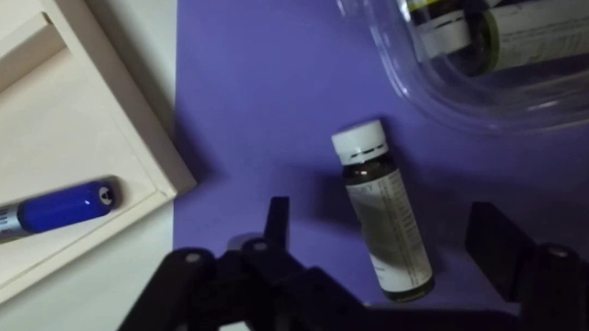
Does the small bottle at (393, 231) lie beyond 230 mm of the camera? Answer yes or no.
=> No.
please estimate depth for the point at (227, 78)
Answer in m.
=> Approximately 0.187 m.
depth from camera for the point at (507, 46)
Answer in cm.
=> Approximately 14.9 cm.
